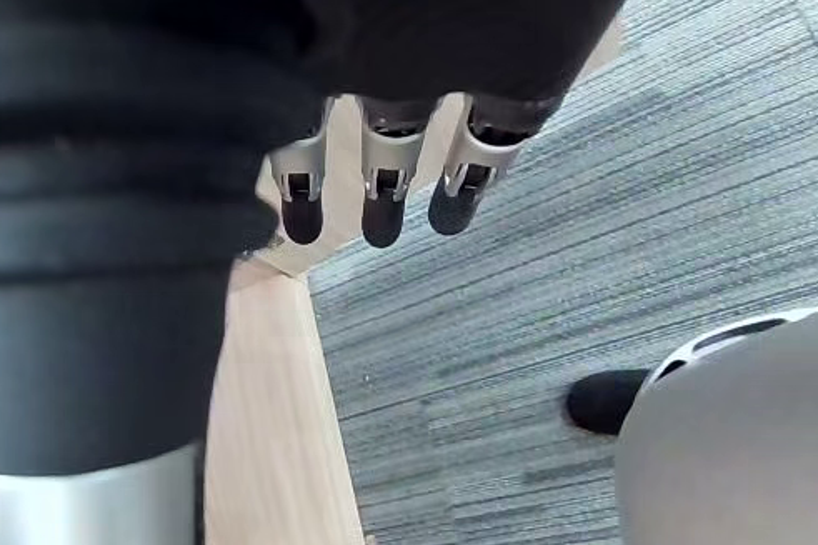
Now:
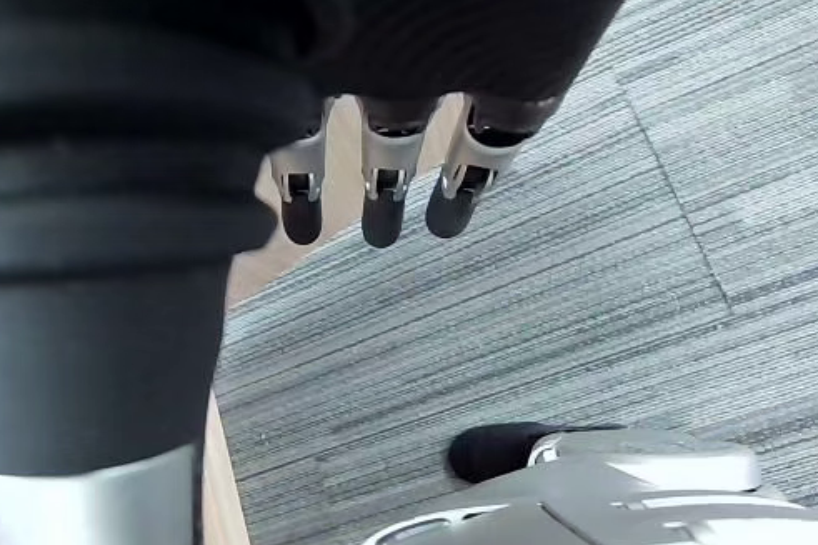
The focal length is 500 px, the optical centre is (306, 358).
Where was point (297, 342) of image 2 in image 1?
[404, 283]
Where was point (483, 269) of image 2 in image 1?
[618, 202]
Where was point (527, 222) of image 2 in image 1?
[673, 149]
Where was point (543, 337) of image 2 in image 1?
[685, 277]
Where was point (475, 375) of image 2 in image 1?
[602, 318]
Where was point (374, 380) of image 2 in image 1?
[486, 323]
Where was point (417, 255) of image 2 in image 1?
[542, 189]
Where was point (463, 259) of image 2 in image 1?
[596, 191]
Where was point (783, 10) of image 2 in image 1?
out of view
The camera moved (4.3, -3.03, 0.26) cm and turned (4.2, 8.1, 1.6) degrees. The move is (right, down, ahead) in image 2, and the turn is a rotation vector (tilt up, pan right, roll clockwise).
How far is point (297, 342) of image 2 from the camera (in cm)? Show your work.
In image 1: (404, 283)
Lens distortion: small
Without the rotation = (404, 283) rotated by (-4.2, -8.1, -1.6) degrees = (330, 319)
Disparity in x = 330 - 297 = 33 px
Pixels from centre = 330 - 306 = 24 px
Depth = (focal length * move right - pixels from centre * move ahead) / disparity = (500 * 4.3 - 24 * 0.26) / 33 = (2150 - 6.24) / 33 = 2143.76 / 33 = 65.0 cm
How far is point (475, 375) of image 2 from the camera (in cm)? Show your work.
In image 1: (602, 318)
Lens distortion: small
Without the rotation = (602, 318) rotated by (-4.2, -8.1, -1.6) degrees = (512, 350)
Disparity in x = 512 - 475 = 37 px
Pixels from centre = 512 - 306 = 206 px
Depth = (focal length * move right - pixels from centre * move ahead) / disparity = (500 * 4.3 - 206 * 0.26) / 37 = (2150 - 53.56) / 37 = 2096.44 / 37 = 56.7 cm
